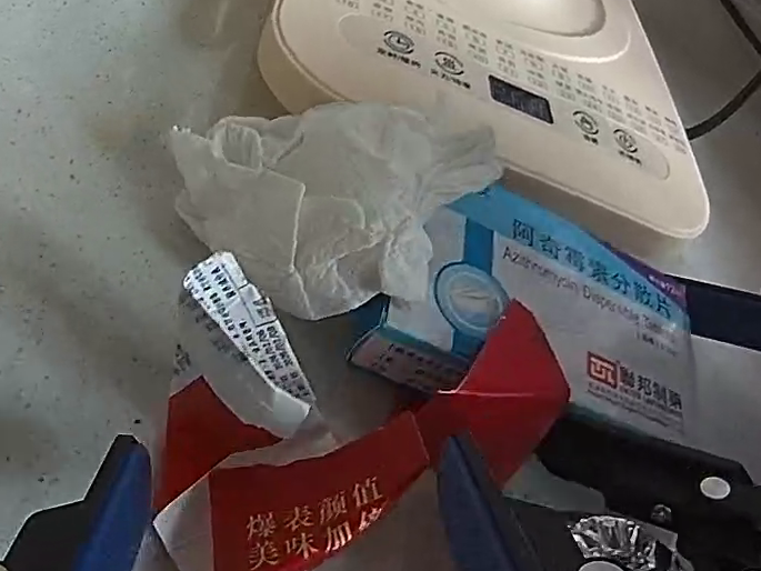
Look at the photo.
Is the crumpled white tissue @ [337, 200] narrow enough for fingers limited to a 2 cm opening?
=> No
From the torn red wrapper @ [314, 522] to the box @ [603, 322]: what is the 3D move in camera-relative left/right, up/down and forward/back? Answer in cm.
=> Right: 8 cm, up: 3 cm, forward: 4 cm
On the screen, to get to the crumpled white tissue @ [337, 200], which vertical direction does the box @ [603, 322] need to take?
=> Up
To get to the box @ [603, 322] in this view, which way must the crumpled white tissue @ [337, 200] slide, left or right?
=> Right
